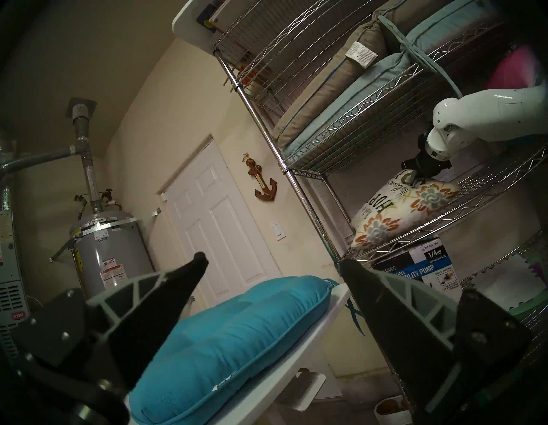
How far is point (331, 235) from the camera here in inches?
44.19

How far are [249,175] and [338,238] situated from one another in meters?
0.677

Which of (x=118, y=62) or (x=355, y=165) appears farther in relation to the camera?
(x=118, y=62)

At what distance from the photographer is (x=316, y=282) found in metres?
0.451

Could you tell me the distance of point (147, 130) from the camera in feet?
6.343

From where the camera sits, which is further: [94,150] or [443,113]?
[94,150]

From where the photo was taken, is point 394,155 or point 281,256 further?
point 281,256

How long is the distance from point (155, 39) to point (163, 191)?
142.7 centimetres

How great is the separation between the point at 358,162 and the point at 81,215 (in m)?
2.464

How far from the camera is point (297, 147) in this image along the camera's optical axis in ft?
2.298

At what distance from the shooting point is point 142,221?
2.079m

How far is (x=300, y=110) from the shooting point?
668 millimetres

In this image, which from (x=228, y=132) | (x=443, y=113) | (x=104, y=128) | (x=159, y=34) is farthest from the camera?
(x=104, y=128)

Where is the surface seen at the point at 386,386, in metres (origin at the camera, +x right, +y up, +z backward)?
(0.629, -0.969, -0.956)

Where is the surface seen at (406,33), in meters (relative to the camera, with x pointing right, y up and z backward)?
(0.396, 0.526, -0.489)

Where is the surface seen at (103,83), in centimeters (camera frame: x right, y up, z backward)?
(-167.0, 125.8, -169.1)

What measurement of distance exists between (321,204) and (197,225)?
105.0 centimetres

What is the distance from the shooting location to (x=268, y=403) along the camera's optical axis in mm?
237

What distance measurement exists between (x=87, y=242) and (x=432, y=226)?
7.372ft

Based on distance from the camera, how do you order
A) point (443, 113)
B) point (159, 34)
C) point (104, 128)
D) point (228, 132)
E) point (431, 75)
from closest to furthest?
point (443, 113) → point (431, 75) → point (228, 132) → point (159, 34) → point (104, 128)

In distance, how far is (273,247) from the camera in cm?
130.5

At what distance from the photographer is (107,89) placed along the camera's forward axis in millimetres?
1776

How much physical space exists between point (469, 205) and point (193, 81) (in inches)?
75.25
